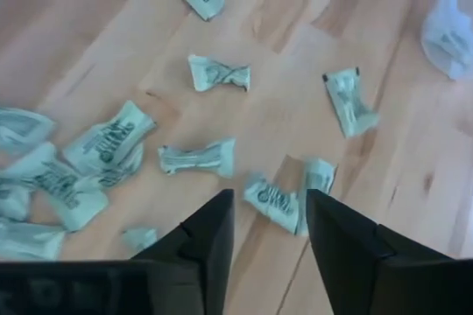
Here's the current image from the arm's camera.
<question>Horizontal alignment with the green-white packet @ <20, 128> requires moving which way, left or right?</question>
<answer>left</answer>
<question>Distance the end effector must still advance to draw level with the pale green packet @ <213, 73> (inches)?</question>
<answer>5.4 inches</answer>
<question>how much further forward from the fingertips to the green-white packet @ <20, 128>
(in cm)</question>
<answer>8.9 centimetres</answer>
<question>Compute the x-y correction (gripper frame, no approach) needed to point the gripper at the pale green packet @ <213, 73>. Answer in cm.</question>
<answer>left by 3.9 centimetres, up by 3.7 centimetres</answer>
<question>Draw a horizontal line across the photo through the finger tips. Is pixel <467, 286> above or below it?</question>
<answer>below</answer>
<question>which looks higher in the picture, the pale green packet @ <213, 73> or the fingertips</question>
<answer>the pale green packet @ <213, 73></answer>
